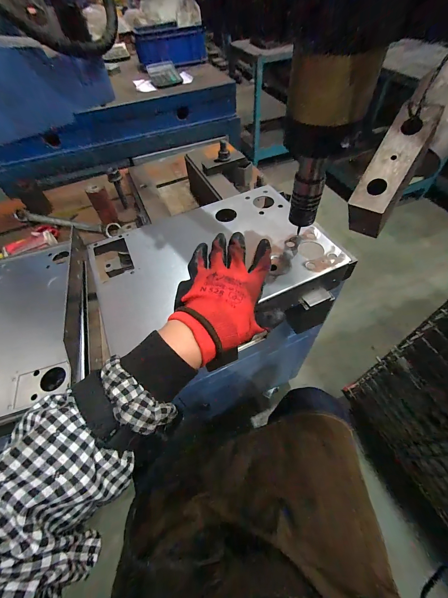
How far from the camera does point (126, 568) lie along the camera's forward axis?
38.4cm

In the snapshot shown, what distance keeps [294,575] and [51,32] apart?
3.112ft

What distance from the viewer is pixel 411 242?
4.445 feet

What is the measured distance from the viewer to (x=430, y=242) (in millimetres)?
1301

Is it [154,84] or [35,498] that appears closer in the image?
[35,498]

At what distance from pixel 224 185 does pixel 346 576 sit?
0.644 metres

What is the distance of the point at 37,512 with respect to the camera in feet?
0.527

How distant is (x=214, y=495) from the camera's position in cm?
45.8

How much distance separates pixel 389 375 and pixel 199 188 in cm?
75.0

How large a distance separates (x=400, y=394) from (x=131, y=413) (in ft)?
2.696

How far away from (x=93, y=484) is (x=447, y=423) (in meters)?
0.805

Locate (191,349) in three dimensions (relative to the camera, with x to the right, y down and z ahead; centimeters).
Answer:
(-2.8, 4.4, 22.0)

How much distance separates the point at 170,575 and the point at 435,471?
0.775 metres

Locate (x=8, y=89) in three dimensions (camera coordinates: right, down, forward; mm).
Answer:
(-405, -395, 472)

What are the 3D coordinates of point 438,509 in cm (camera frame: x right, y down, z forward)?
(63.7, 62.3, 74.4)

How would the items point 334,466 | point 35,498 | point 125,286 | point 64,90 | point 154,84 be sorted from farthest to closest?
1. point 154,84
2. point 64,90
3. point 334,466
4. point 125,286
5. point 35,498

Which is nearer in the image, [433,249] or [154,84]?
[154,84]

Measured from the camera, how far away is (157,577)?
0.360 meters

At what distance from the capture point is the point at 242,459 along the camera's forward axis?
1.653ft

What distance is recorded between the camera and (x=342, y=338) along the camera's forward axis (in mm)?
1218

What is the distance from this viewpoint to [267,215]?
375mm

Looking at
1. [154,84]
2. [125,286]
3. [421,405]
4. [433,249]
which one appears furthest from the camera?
[433,249]

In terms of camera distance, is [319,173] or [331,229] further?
[331,229]
